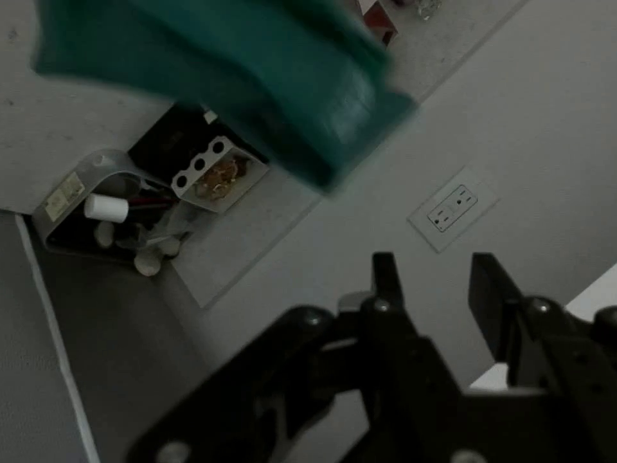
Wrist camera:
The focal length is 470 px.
**Checking: how far is the spot at pixel (528,155) from my camera right now?**
0.659 m

**Is the spot at pixel (6,115) more distant from the camera than 1 m?**
no

**Next: depth of the spot at pixel (419,39) minus depth of the spot at pixel (11,432).**
0.276 m

**Determine whether the spot at pixel (580,119) or the spot at pixel (295,289) is closer to the camera.**
the spot at pixel (580,119)

**depth of the spot at pixel (403,83)**
0.712 m

**The spot at pixel (295,289) is how far from the spot at pixel (580,119)?**
0.501 m

